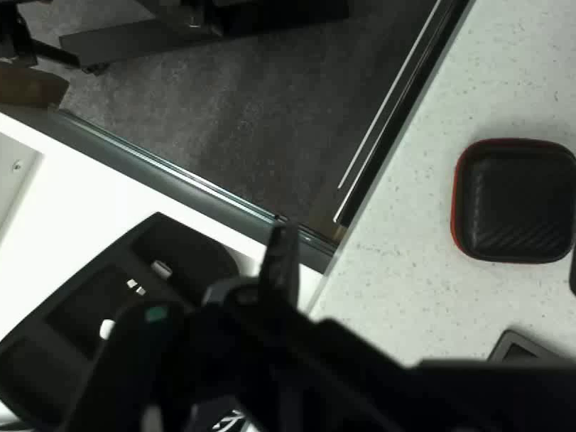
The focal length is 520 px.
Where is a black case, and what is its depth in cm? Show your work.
Pixel: (519, 175)
Edges: (511, 262), (522, 139)
Size in the image = √((522 - 511)² + (262 - 139)²) = 123 px
Physical size ≈ 7.1 cm
Depth = focal length × physical size / size in the image = 520 × 7.1 / 123 = 30.0 cm
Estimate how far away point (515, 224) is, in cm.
29.6
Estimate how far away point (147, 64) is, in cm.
119.9
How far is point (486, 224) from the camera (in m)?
0.296
